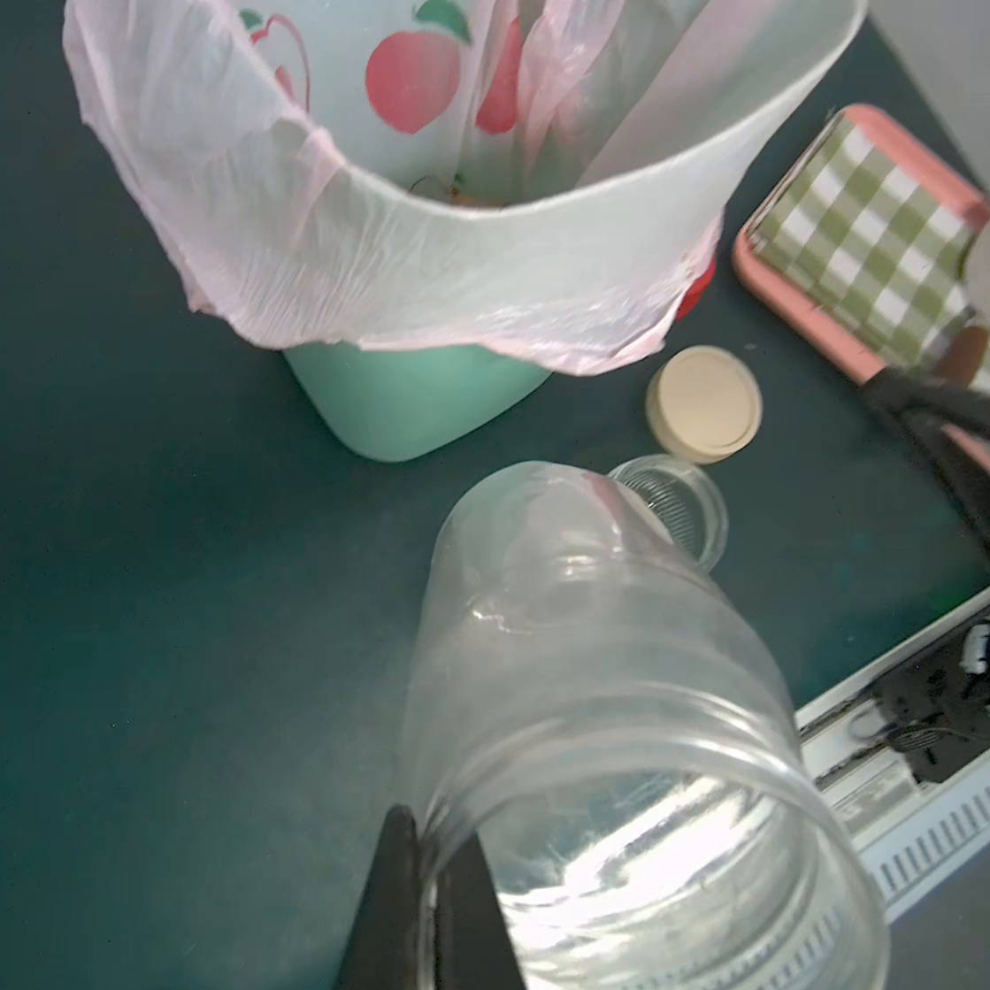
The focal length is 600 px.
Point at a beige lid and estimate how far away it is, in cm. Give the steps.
Location: (706, 395)
Opposite edges: (659, 442), (747, 369)
Span in the image = √((747 − 659)² + (442 − 369)²) = 114 px
Physical span ≈ 8.5 cm
Distance = focal length × physical span / span in the image = 600 × 8.5 / 114 = 44.7 cm
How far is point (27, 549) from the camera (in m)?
0.37
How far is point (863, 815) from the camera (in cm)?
39.5
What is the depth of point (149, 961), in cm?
33.1
